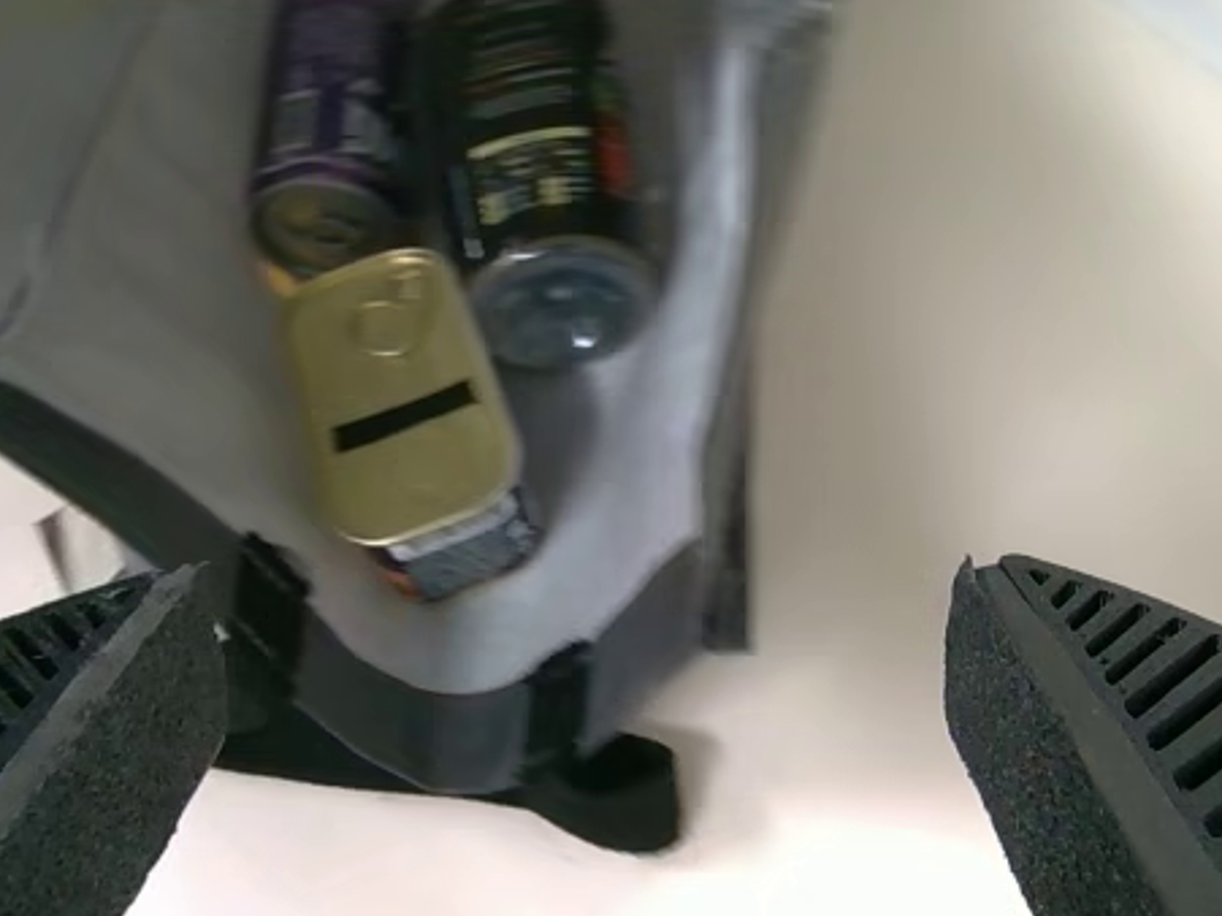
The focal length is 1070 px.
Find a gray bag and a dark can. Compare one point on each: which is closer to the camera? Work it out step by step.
Gray bag: pixel (58, 199), depth ≈ 27.1 cm
Dark can: pixel (329, 161), depth ≈ 34.8 cm
Compare the depths: 27.1 < 34.8
Closer to the camera: gray bag
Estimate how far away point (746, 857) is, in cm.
28.8
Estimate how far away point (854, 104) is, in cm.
39.7
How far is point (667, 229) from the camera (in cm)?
34.7
